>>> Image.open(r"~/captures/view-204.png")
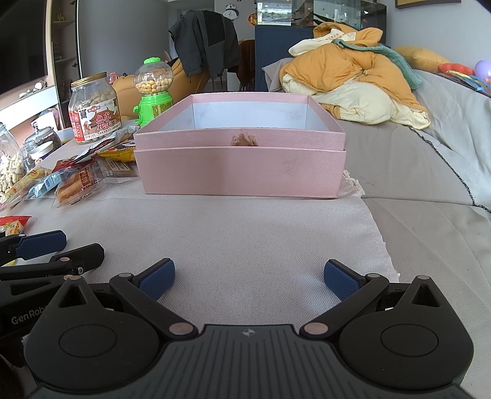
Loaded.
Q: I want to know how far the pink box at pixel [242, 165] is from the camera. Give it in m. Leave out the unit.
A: 0.203
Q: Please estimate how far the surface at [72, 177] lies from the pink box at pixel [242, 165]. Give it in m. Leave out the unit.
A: 0.213
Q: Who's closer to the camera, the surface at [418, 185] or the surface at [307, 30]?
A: surface at [418, 185]
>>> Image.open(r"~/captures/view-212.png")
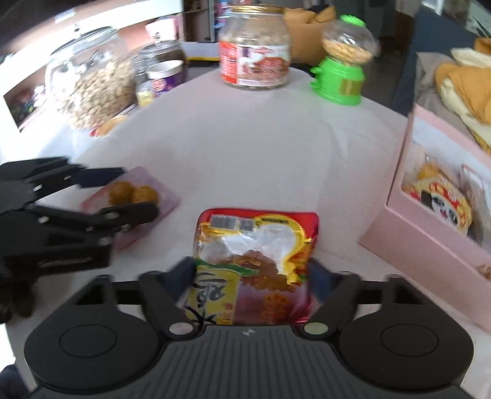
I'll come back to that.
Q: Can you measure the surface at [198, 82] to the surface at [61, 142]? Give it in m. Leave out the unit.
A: 0.450
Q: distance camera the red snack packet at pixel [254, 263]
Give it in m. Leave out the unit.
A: 0.126
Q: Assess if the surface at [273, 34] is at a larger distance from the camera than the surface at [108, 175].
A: Yep
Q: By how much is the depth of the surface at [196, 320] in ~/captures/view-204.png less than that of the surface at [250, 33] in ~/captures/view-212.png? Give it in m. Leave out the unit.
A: 0.145
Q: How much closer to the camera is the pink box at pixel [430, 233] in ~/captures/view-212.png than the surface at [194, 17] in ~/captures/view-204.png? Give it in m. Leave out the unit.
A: 0.906
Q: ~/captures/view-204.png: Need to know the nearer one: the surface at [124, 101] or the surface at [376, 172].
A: surface at [376, 172]
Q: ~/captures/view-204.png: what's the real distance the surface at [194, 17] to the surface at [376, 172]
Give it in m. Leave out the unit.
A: 1.376
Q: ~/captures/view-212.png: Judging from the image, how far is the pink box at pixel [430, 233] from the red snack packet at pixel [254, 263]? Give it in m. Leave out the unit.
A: 0.117
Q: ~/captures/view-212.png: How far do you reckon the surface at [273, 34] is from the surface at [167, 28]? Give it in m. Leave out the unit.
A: 2.043
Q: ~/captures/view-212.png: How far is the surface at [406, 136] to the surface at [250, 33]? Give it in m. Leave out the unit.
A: 0.257
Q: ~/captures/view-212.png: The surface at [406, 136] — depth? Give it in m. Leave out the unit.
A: 0.178
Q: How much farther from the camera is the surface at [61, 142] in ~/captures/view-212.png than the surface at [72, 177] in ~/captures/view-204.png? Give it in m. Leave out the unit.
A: 0.245
